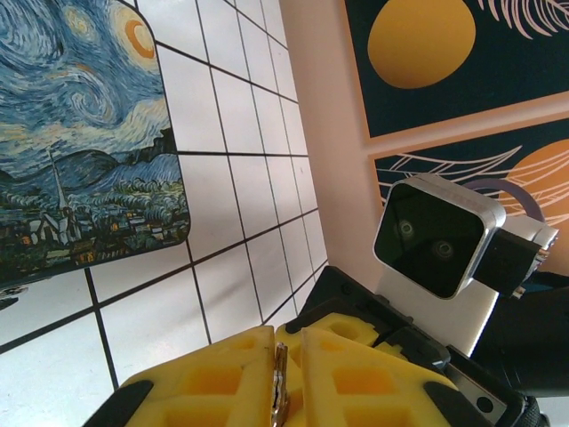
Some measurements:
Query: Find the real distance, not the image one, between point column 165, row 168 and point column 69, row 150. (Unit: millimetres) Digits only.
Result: 54
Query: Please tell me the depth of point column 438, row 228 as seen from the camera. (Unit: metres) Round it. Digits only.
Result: 0.14
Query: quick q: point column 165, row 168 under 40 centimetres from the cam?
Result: yes
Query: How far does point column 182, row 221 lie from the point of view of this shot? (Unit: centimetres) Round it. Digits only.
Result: 19
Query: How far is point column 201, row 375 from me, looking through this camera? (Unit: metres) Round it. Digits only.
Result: 0.07
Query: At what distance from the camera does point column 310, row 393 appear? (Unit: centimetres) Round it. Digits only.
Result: 6
